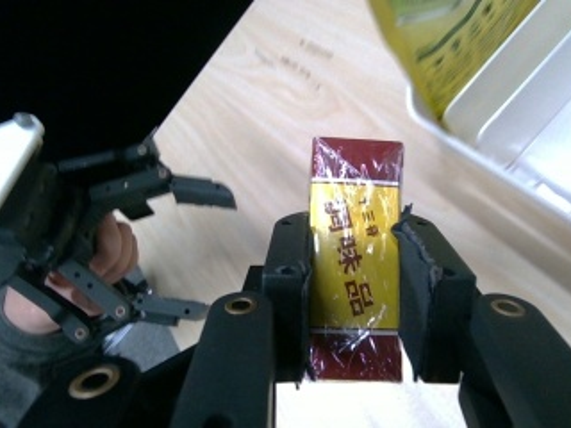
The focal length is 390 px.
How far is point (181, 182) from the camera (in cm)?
24.7
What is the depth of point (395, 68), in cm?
31.5
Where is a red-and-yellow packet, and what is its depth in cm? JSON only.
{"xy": [355, 200], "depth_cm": 10.7}
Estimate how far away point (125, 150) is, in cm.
24.8
